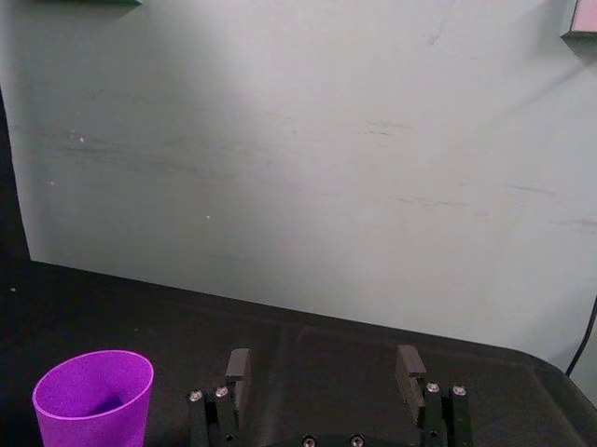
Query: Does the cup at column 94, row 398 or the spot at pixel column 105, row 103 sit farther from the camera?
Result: The spot at pixel column 105, row 103
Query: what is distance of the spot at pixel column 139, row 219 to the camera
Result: 86.7 cm
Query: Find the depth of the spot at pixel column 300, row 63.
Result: 72.9 cm
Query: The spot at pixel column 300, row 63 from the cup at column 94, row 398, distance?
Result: 66.6 cm
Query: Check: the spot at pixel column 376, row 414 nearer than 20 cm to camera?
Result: No
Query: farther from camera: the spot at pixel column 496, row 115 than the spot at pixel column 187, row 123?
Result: No
